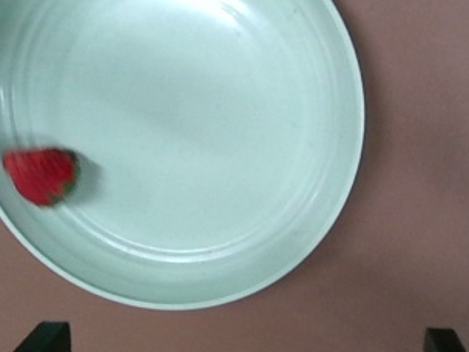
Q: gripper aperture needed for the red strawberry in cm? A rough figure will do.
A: 3 centimetres
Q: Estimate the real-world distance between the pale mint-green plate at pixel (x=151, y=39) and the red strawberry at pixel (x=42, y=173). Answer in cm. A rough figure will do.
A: 9 centimetres
